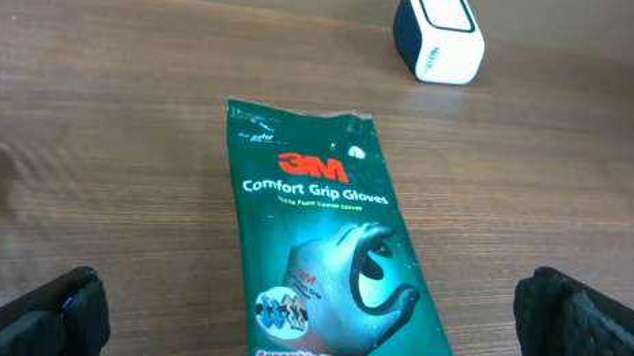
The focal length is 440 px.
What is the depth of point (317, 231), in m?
0.295
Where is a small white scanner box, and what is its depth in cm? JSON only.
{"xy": [436, 31], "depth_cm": 52.4}
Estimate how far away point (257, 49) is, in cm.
51.8
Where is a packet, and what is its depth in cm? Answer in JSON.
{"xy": [342, 314], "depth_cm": 25.0}
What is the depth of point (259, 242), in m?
0.277
